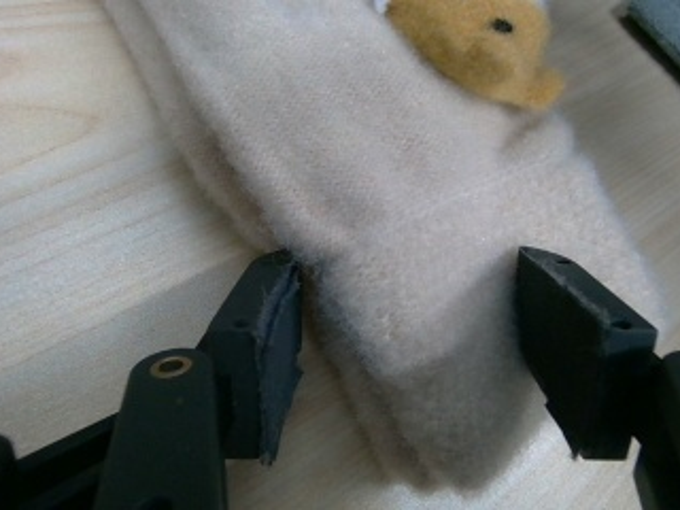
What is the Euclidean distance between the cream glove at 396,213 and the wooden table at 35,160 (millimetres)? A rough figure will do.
84
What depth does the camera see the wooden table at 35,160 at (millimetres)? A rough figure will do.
109
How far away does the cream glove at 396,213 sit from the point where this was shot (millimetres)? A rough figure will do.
89
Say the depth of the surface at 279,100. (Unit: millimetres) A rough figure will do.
87
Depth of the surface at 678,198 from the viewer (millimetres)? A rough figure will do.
170
